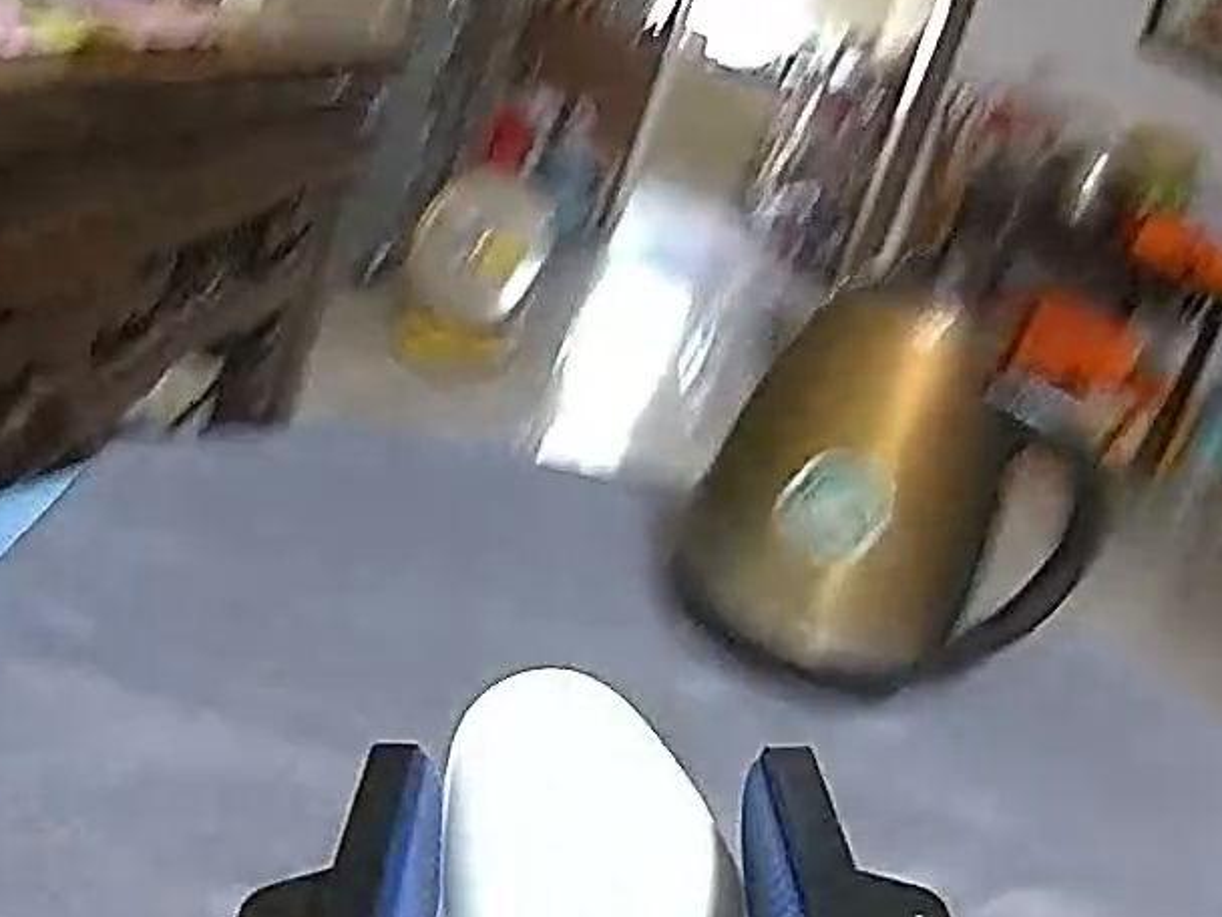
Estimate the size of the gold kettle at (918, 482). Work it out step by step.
Real size ≈ 18.8 cm
Endpoints: (792, 673), (998, 363)
Size in the image = √((998 − 792)² + (673 − 363)²) = 372 px
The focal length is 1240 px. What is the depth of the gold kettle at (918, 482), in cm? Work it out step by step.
Distance from the camera = focal length × real size / size in the image = 1240 × 18.8 / 372 = 62.7 cm
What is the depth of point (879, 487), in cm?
59.4
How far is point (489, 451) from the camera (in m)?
0.77
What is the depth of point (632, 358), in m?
3.23
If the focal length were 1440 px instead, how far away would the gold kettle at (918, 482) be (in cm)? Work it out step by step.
Distance from the camera = focal length × real size / size in the image = 1440 × 18.8 / 372 = 72.8 cm
